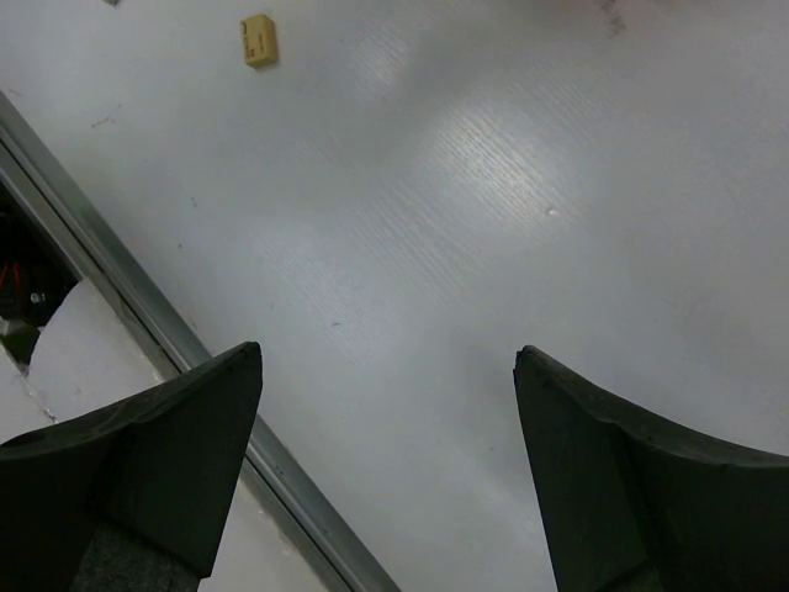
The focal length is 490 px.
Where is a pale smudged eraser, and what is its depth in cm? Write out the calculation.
Location: (259, 36)
Opposite edges: (243, 43), (275, 38)
Span in the image = √((275 − 243)² + (43 − 38)²) = 32 px
Real span ≈ 2.4 cm
Depth = focal length × real span ÷ span in the image = 490 × 2.4 ÷ 32 = 36.8 cm
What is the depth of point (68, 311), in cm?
45.8
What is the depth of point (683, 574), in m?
0.062
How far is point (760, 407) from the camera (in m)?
0.283
